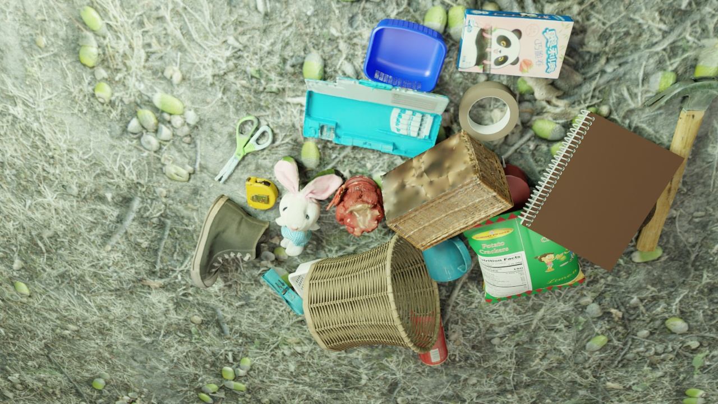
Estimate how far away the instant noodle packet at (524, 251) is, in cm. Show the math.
Edge pixels: (484, 287), (577, 256)
Real size ~ 18.4 cm
Apparent size = sqrt((577 - 484)**2 + (287 - 256)**2) = 98 px
Focal length ~ 510 px
Distance from the camera = focal length * real size / apparent size = 510 * 18.4 / 98 = 95.8 cm
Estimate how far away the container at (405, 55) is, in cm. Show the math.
Edge pixels: (368, 43), (443, 62)
Real size ~ 11.9 cm
Apparent size = sqrt((443 - 368)**2 + (62 - 43)**2) = 77 px
Distance from the camera = focal length * real size / apparent size = 510 * 11.9 / 77 = 78.8 cm
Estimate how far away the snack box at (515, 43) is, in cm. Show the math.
Edge pixels: (460, 39), (567, 48)
Real size ~ 16.0 cm
Apparent size = sqrt((567 - 460)**2 + (48 - 39)**2) = 107 px
Distance from the camera = focal length * real size / apparent size = 510 * 16.0 / 107 = 76.3 cm
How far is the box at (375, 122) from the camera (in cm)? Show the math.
Edge pixels: (305, 103), (439, 128)
Real size ~ 22.3 cm
Apparent size = sqrt((439 - 305)**2 + (128 - 103)**2) = 136 px
Distance from the camera = focal length * real size / apparent size = 510 * 22.3 / 136 = 83.6 cm
